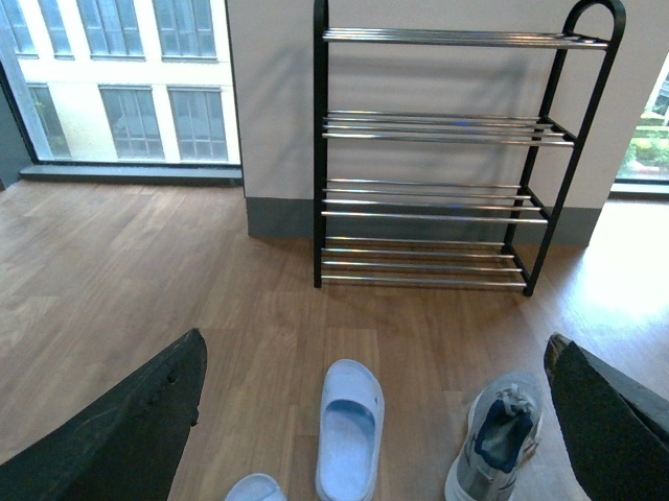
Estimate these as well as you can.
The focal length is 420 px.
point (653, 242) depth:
1146 mm
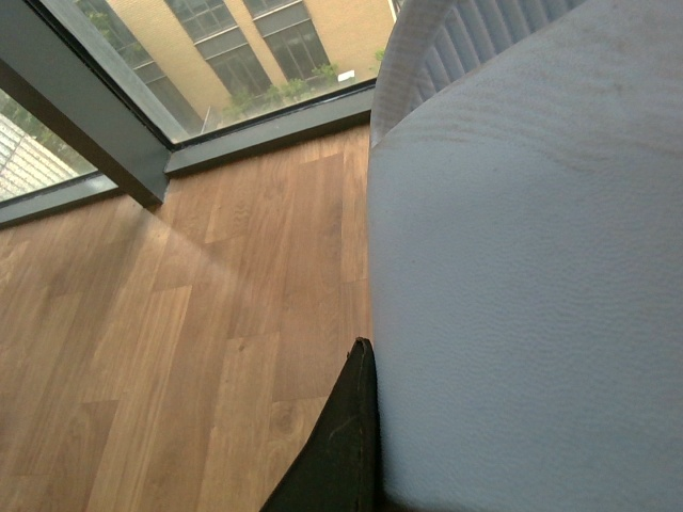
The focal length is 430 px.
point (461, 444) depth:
67 mm
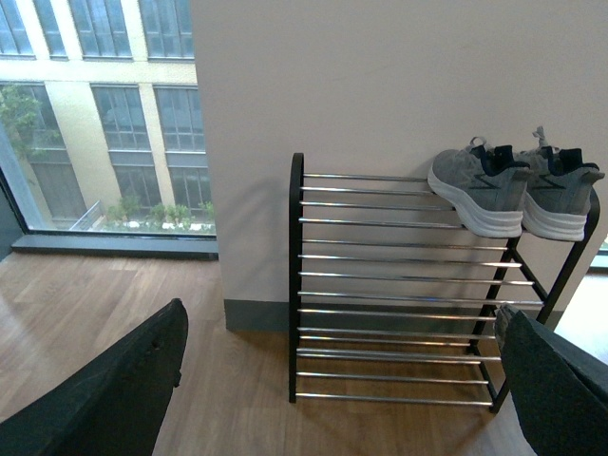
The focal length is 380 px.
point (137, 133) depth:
1220 mm
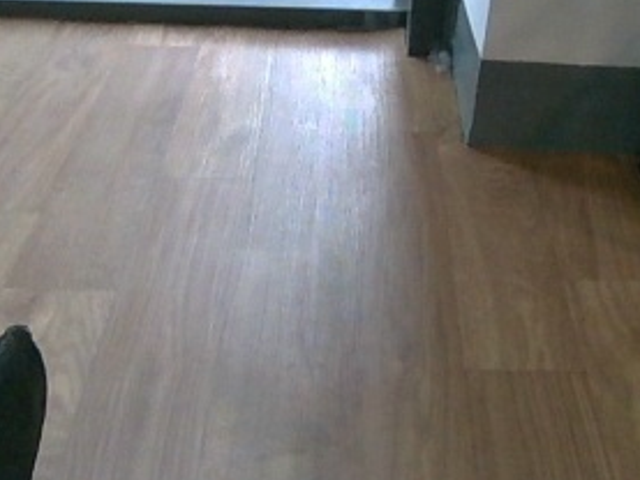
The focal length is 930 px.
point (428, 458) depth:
717 mm
